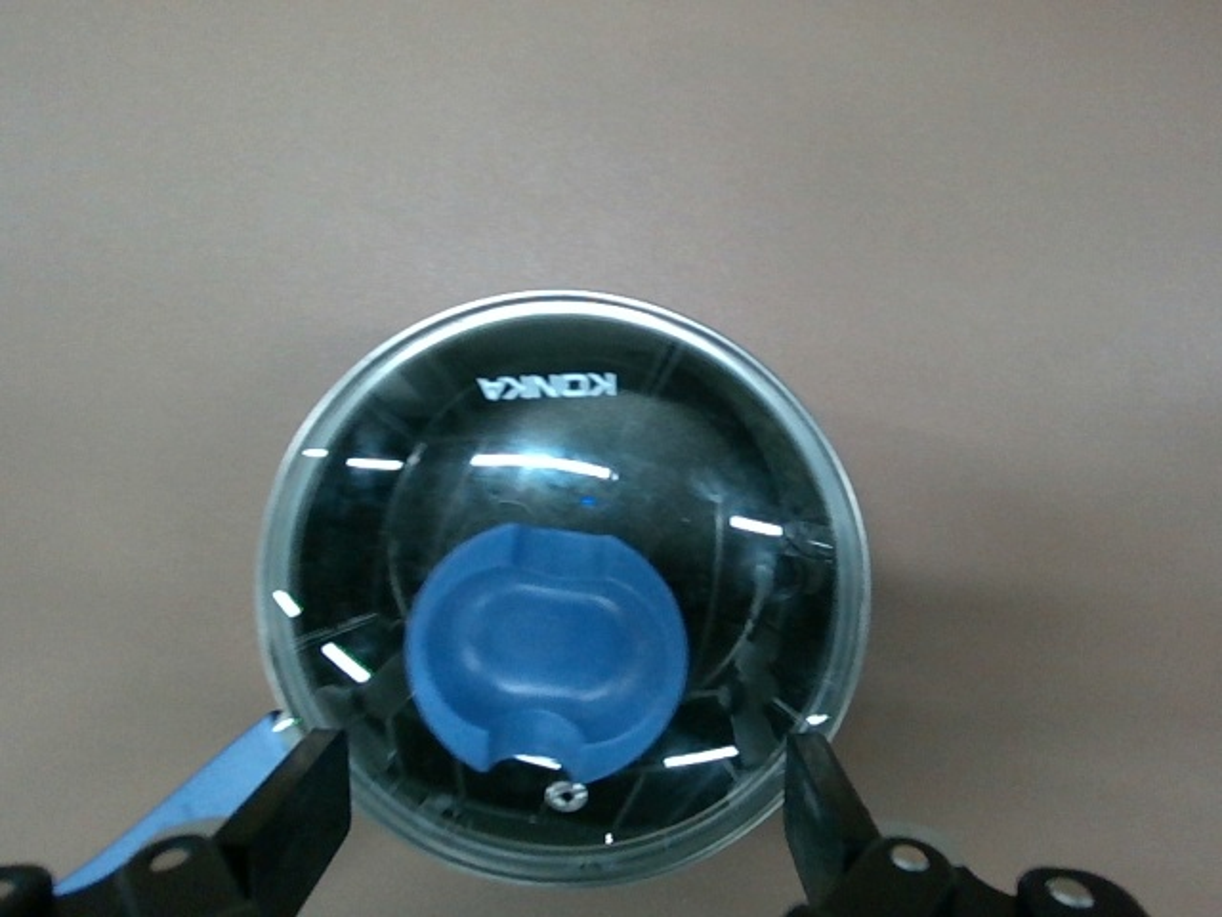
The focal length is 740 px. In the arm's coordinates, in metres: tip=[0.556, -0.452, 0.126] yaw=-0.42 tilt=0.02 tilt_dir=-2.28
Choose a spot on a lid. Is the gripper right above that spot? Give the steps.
Lid: at (566, 577)
Spot straight below the gripper: (570, 746)
Offset right in the picture ≈ 0.000 m
Offset up in the picture ≈ 0.037 m
Picture right, in the arm's axes = (cos(yaw), sin(yaw)) = (cos(-0.42), sin(-0.42)) = (0.913, -0.408)
Picture up, in the arm's axes = (-sin(yaw), cos(yaw)) = (0.408, 0.913)
Move = offset right · picture right + offset up · picture up = 0.000 · (0.913, -0.408) + 0.037 · (0.408, 0.913) = (0.015, 0.034) m
New position = tip + move = (0.556, -0.452) + (0.015, 0.034) = (0.571, -0.418) m
Length of the move = √(0.015² + 0.034²) = 0.037 m
Lined up (within 0.02 m)? 0.037 ≥ 0.02, so no
